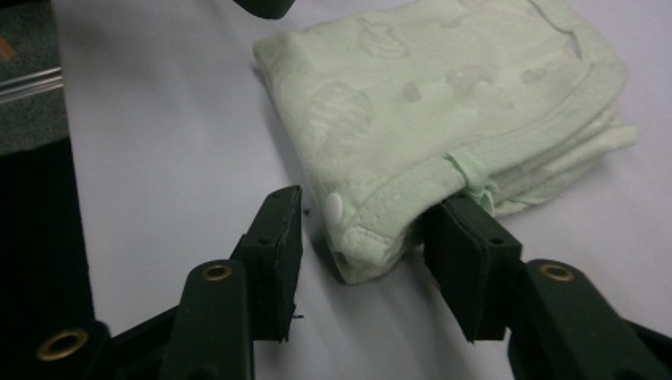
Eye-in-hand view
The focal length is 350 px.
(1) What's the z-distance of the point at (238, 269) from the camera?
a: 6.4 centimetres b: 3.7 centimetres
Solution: a: 6.4 centimetres
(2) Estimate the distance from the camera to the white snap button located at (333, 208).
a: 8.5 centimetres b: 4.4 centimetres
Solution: a: 8.5 centimetres
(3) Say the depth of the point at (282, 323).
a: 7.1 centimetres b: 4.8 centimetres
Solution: a: 7.1 centimetres
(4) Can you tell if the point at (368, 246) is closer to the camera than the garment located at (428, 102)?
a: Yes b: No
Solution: a: Yes
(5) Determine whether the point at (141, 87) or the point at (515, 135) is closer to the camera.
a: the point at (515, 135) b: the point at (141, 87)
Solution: a: the point at (515, 135)
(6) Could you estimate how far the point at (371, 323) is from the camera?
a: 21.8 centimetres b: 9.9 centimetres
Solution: b: 9.9 centimetres
